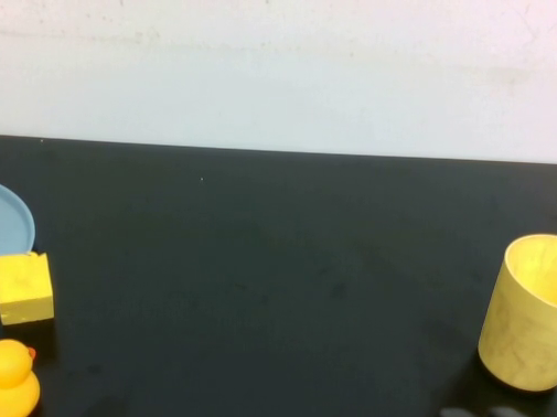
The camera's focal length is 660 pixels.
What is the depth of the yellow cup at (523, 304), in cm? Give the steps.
Actual size ≈ 8.5 cm
Endpoints: (523, 236), (523, 389)
Size in the image = 389 − 236 = 153 px
Depth = focal length × actual size / size in the image = 660 × 8.5 / 153 = 36.7 cm
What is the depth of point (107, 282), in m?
0.404
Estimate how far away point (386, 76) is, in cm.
49.9
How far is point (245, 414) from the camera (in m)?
0.343
